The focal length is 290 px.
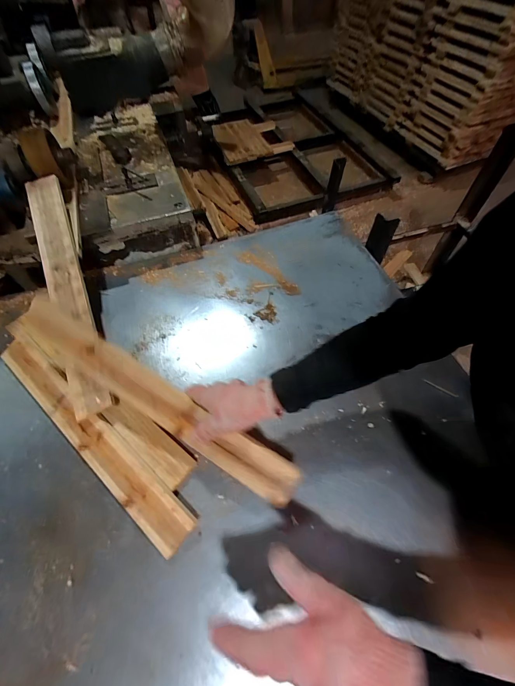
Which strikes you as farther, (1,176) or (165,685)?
(1,176)

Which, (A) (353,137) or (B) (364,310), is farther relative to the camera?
(A) (353,137)

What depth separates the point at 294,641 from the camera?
0.241 m

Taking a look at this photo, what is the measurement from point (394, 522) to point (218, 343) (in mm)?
421

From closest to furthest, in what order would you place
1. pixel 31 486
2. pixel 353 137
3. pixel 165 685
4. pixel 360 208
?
pixel 165 685, pixel 31 486, pixel 360 208, pixel 353 137

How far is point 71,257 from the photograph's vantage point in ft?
1.782

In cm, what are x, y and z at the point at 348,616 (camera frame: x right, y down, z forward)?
(7.9, 23.7, 24.7)

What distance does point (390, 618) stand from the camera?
1.217 ft

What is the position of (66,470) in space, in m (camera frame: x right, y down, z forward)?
(-0.309, 0.205, 0.462)

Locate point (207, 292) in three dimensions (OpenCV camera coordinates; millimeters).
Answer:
(-114, -116, 657)

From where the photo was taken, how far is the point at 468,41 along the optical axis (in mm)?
1510

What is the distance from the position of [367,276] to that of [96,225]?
615mm

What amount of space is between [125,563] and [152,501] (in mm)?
87

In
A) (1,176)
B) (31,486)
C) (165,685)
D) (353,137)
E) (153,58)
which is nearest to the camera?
(165,685)

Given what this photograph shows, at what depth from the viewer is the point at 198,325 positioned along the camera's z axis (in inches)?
23.95

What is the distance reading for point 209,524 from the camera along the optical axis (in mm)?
425

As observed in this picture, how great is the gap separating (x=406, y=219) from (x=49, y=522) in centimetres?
227.7

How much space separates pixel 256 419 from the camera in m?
0.391

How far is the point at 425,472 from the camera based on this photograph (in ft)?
1.500

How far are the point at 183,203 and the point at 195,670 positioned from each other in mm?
804

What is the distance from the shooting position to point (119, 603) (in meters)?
0.386

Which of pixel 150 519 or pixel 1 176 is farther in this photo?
pixel 1 176

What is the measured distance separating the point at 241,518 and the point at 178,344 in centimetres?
33.4
